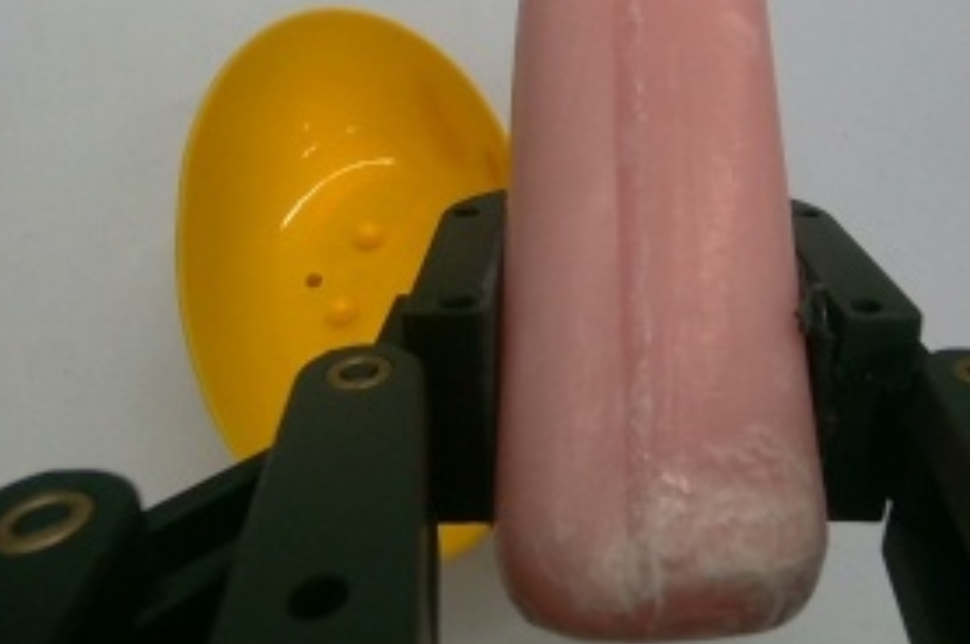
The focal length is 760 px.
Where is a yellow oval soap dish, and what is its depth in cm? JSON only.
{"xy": [313, 236], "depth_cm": 18.6}
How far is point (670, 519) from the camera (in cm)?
7.1
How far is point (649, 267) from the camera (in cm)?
8.0
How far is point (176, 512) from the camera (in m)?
0.067
